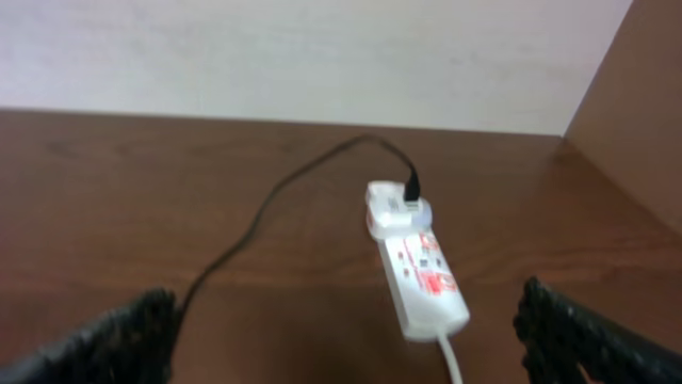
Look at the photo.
Along the gripper's forward direction, how far do the fingertips have left to the white adapter at (432, 309)?
Answer: 17.3 cm
Does aligning the hand with the white adapter at (432, 309) involve moving right?
Answer: Yep
